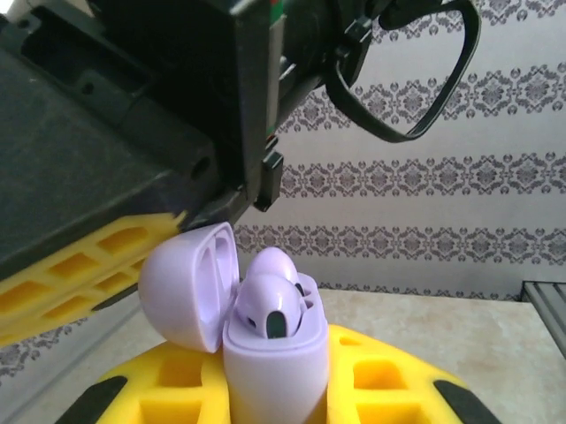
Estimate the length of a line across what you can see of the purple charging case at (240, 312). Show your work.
Physical size ≈ 4.3 cm
Edges: (177, 235), (318, 407)
Apparent size = sqrt((318 - 177)^2 + (407 - 235)^2) = 222 px
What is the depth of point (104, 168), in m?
0.062
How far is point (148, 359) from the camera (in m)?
0.070
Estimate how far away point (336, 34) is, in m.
0.102
